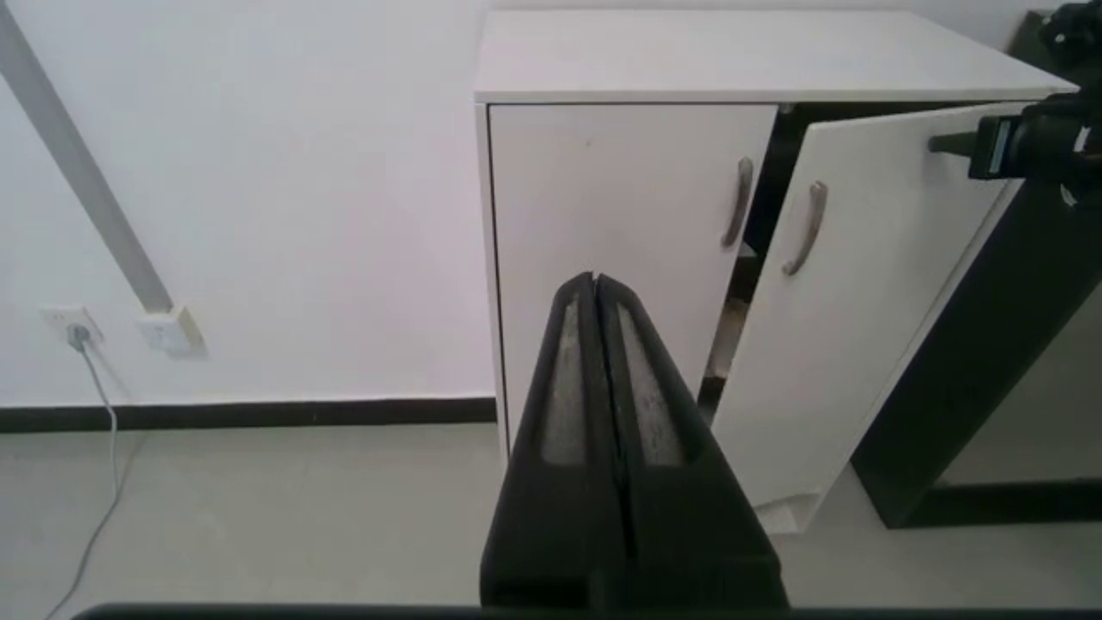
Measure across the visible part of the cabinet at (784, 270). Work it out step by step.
Real span ≈ 45.0 cm
Endpoints: (488, 270), (965, 270)
Apparent span = 965 − 488 = 477 px
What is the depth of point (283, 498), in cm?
90.1
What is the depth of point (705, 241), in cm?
49.5
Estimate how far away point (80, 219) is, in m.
0.722
